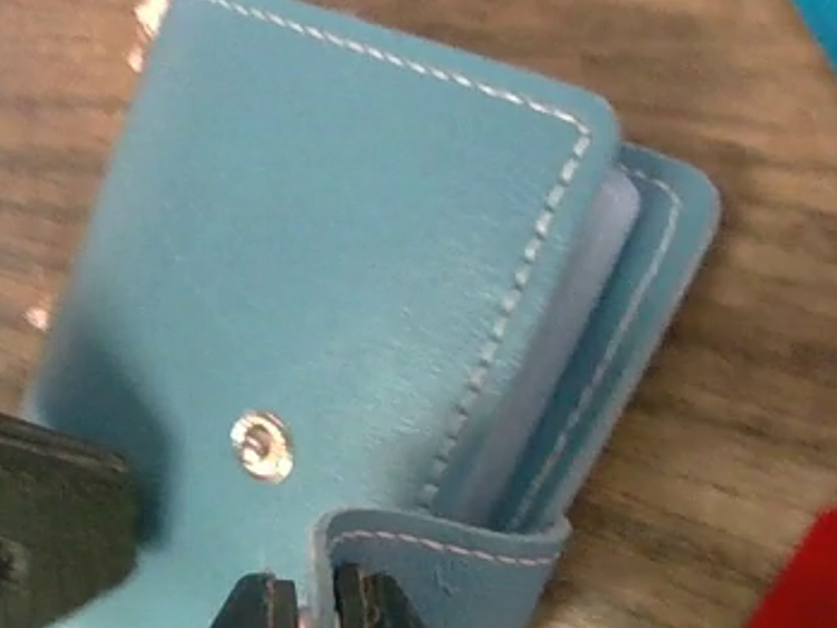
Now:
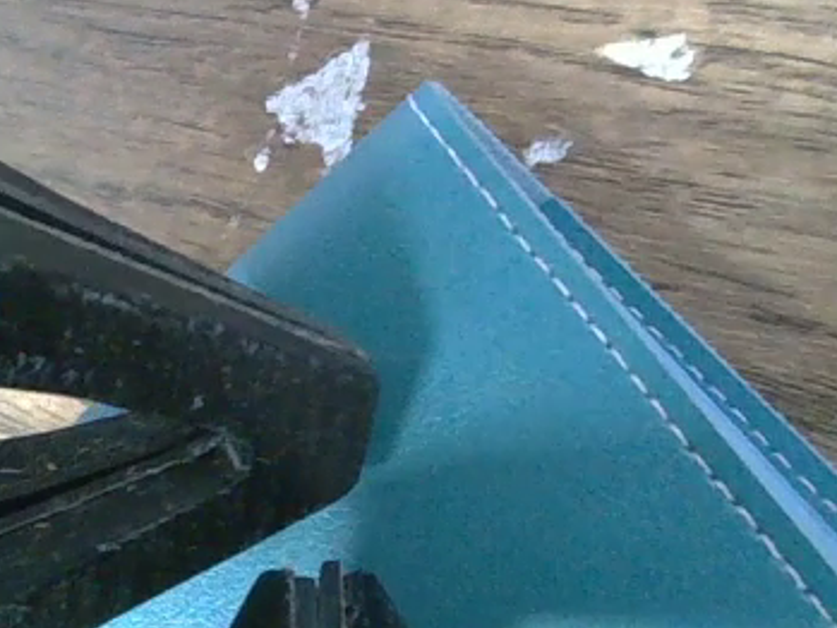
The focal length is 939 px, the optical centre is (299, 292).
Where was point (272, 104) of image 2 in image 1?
[140, 12]
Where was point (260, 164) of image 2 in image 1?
[135, 63]
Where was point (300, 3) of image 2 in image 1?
out of view
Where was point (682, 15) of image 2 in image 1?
out of view
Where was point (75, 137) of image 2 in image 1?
out of view
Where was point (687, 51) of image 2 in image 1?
out of view
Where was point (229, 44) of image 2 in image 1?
out of view
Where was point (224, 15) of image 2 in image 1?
out of view
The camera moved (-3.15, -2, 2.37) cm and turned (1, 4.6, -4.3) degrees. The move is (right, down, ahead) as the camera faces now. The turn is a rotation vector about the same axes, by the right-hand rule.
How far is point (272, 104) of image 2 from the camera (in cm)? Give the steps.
In image 1: (140, 12)
Lens distortion: small
Corrected for the turn = (140, 12) rotated by (-1, -4.6, 4.3) degrees = (84, 11)
Disparity in x = 84 - 272 = -188 px
Pixels from centre = 84 - 299 = -215 px
Depth = (focal length × move right - pixels from centre × move ahead) / disparity = (939 × (-3.15) - (-215) × 2.37) / (-188) = (-2957.85 - (-509.55)) / (-188) = -2448.3 / (-188) = 13.0 cm
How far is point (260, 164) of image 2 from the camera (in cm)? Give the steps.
In image 1: (135, 63)
Lens distortion: small
Corrected for the turn = (135, 63) rotated by (-1, -4.6, 4.3) degrees = (74, 62)
Disparity in x = 74 - 260 = -186 px
Pixels from centre = 74 - 299 = -225 px
Depth = (focal length × move right - pixels from centre × move ahead) / disparity = (939 × (-3.15) - (-225) × 2.37) / (-186) = (-2957.85 - (-533.25)) / (-186) = -2424.6 / (-186) = 13.0 cm
